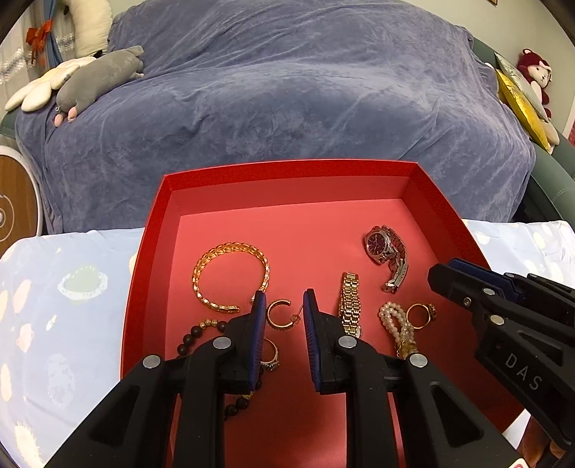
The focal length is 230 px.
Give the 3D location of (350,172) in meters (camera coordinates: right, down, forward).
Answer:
(0.058, -0.056, 0.203)

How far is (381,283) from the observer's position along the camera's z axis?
17.2cm

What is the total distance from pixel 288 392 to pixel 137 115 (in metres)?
0.71

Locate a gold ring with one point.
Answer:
(421,314)

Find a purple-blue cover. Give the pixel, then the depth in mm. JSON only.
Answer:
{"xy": [285, 82], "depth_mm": 525}

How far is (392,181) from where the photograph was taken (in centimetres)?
21.7

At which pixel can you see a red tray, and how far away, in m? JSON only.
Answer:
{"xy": [285, 178], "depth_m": 0.198}

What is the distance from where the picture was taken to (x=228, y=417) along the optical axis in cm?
10.6

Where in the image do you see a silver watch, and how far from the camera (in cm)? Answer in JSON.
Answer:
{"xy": [387, 253], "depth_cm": 17.5}

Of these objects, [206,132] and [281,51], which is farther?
[281,51]

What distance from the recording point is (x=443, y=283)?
0.381 ft

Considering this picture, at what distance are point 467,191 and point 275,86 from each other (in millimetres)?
726

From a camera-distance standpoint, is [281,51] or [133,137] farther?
[281,51]

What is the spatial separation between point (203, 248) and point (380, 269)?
0.485ft

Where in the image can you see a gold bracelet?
[231,276]

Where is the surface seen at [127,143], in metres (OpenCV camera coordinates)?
(-0.468, -0.270, 0.527)

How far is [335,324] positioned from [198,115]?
60.8 cm

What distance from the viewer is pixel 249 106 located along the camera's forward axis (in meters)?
0.52

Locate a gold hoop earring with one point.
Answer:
[279, 314]

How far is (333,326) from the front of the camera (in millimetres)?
88

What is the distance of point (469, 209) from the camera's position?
682 millimetres

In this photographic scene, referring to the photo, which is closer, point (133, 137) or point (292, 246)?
point (292, 246)

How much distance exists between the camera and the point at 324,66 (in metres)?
0.65
